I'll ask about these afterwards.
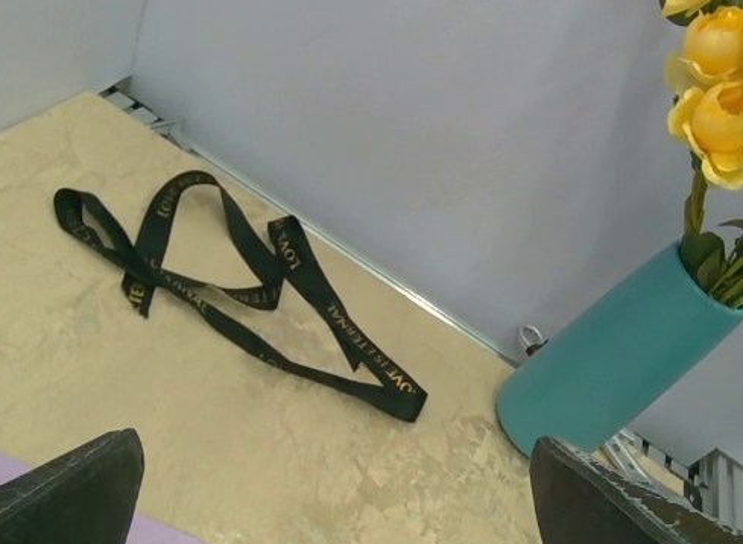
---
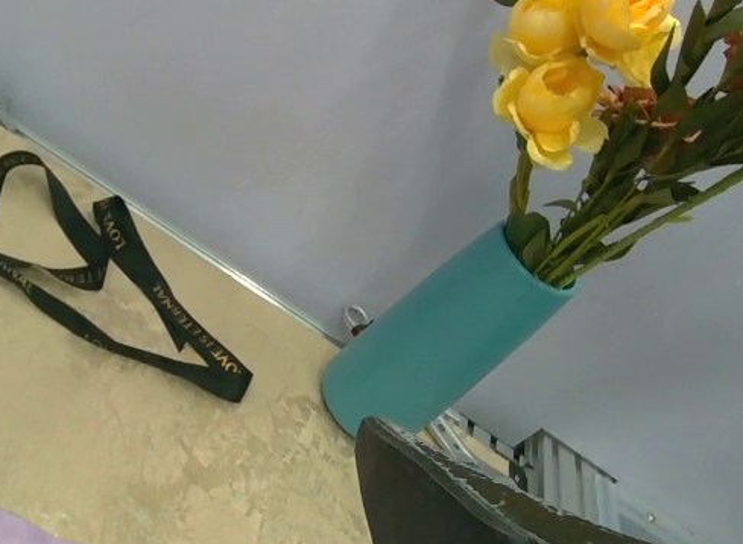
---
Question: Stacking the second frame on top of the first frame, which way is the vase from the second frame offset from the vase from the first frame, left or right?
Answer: left

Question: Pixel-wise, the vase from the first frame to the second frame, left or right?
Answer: left

